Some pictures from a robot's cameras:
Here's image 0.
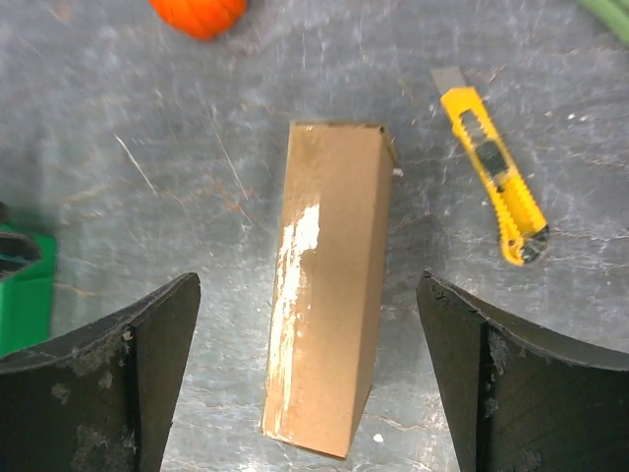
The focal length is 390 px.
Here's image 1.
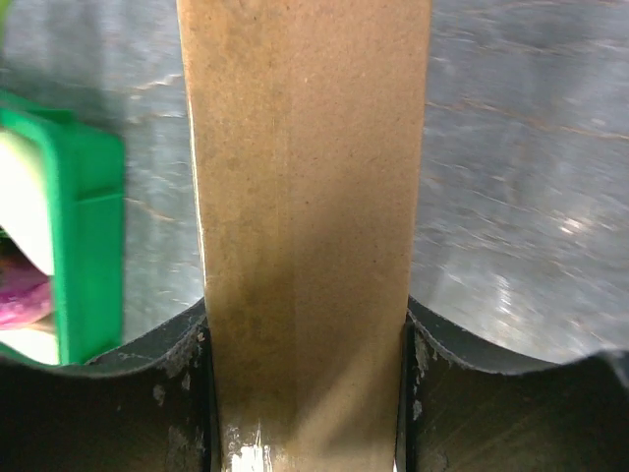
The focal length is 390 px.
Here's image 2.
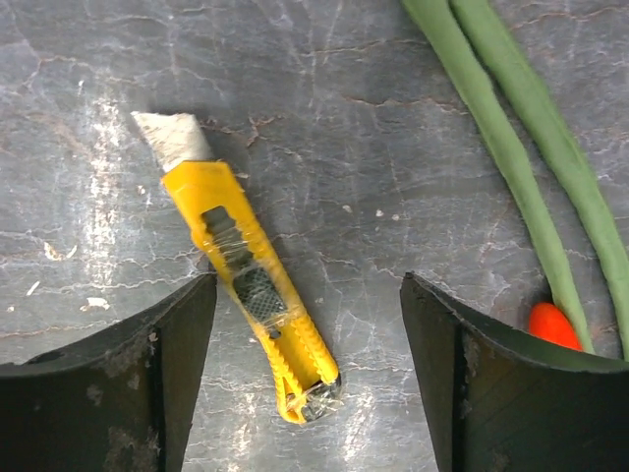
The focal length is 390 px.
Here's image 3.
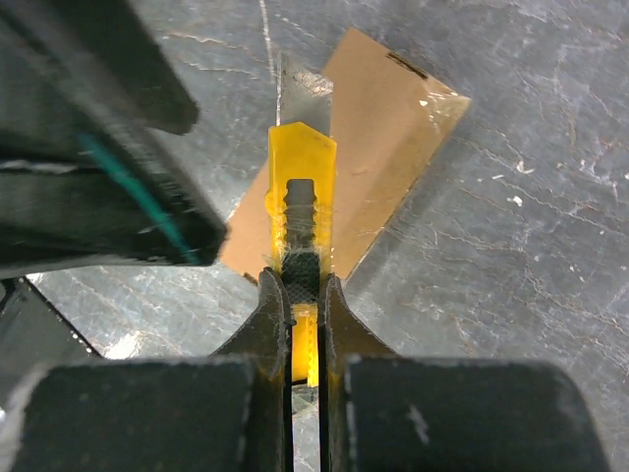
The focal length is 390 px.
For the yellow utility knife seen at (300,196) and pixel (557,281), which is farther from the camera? pixel (557,281)
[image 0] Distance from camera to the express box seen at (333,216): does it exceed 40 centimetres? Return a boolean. false
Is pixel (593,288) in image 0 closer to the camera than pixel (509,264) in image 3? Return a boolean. true
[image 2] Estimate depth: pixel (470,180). 15.3 centimetres
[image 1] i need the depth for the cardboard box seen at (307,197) 8.3 centimetres
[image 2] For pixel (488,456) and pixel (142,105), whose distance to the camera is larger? pixel (142,105)
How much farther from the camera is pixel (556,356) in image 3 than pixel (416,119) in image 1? 20.7 centimetres
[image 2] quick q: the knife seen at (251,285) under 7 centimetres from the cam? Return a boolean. false
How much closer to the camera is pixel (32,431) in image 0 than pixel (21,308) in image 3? 30.3 centimetres
